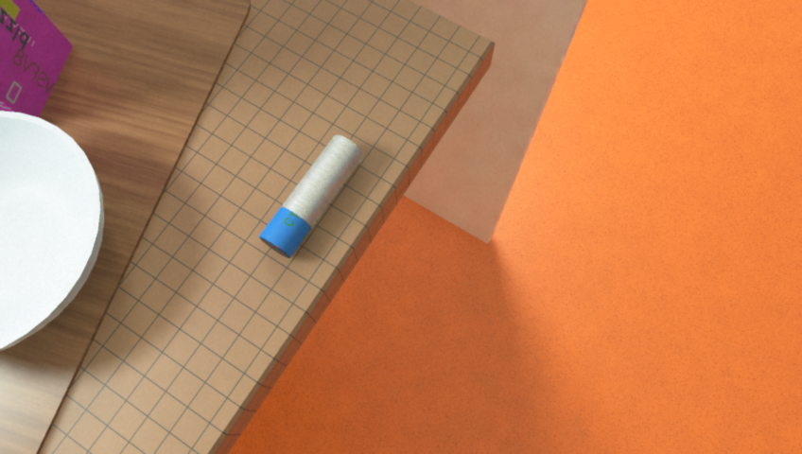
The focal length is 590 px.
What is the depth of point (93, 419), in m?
0.272
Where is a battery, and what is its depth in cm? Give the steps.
Position in the image: (311, 196)
Edge pixels: (272, 249), (352, 143)
Apparent span = sqrt((352 - 272)^2 + (249 - 143)^2) = 133 px
Physical span: about 6.6 cm
Distance = focal length * physical span / apparent span = 590 * 6.6 / 133 = 29.3 cm
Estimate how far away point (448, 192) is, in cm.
105.9
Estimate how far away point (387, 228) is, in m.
1.187
